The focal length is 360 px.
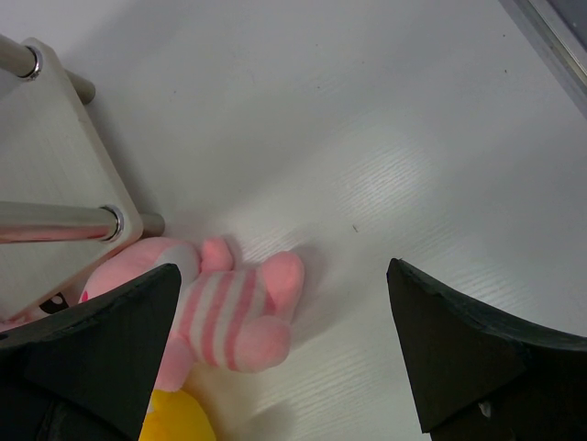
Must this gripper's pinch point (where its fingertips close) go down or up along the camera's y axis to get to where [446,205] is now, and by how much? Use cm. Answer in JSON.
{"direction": "up", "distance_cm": 3.4}

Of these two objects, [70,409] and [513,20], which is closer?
[70,409]

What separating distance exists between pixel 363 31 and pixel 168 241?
24.8 cm

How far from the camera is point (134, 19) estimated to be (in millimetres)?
363

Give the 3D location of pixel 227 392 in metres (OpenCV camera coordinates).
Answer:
(-0.062, 0.156, 0.332)

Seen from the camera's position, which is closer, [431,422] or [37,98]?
[431,422]

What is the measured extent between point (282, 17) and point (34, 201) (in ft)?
0.889

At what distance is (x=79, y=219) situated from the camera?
25.1 cm

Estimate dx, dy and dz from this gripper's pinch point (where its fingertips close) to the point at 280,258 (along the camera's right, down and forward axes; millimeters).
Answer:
(-7, 9, 137)

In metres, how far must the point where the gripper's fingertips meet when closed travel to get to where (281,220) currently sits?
0.179

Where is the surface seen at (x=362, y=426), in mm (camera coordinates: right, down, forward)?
(58, 174, 307)

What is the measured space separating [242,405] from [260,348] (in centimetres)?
11.8

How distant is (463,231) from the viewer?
11.66 inches

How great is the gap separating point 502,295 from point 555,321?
0.043 m

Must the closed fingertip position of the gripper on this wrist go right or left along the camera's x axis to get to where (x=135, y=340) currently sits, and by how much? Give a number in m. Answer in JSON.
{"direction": "left", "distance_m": 0.042}

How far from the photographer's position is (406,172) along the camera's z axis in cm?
30.6

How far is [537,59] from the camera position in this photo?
11.39 inches

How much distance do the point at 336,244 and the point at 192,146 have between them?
16.5 cm

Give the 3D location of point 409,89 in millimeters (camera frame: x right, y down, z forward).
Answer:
(98, -114, 308)

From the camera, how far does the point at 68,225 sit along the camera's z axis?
242 mm

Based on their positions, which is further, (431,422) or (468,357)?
(431,422)

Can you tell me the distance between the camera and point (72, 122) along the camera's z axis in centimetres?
29.6

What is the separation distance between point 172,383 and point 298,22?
1.039 feet

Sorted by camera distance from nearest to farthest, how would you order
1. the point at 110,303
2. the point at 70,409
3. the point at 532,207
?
the point at 70,409 → the point at 110,303 → the point at 532,207

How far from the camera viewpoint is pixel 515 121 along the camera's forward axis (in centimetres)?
29.1

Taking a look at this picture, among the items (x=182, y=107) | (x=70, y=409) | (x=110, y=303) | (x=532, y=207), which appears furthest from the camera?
(x=182, y=107)

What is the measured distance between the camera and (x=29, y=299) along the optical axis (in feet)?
0.984
